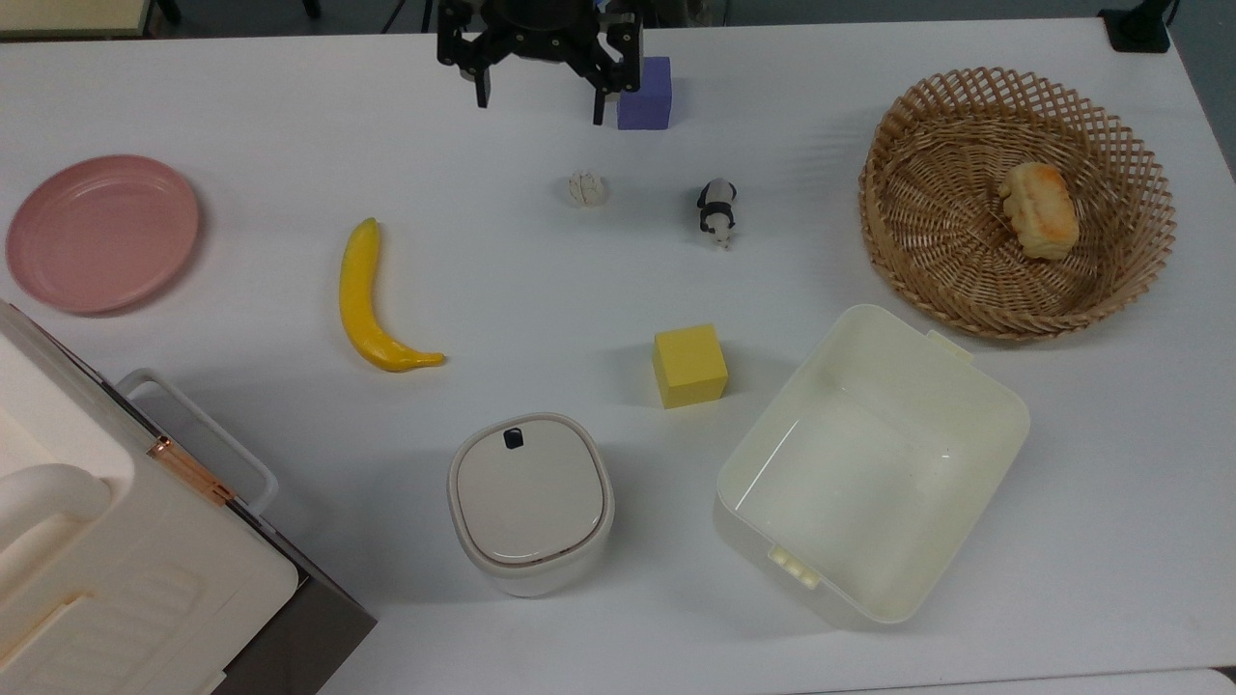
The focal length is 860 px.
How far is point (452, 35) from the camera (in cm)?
61.8
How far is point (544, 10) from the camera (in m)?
0.56
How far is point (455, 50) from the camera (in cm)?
63.2
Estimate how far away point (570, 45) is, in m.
0.61
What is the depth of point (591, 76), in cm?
63.8
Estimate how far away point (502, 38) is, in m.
0.61
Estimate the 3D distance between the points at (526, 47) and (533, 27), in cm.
5.4
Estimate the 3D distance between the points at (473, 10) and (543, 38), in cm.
5.2
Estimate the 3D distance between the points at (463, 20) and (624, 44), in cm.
11.5
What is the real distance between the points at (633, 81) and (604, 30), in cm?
4.5
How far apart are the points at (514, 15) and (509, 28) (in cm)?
4.3
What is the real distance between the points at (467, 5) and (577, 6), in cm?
8.7
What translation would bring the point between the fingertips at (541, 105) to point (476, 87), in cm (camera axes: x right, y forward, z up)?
-4.8, -2.6, 0.7
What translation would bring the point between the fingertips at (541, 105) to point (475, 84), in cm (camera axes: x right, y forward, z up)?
-4.9, -2.2, 1.0
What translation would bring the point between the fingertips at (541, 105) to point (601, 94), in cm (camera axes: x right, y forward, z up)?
4.9, -3.6, -0.1
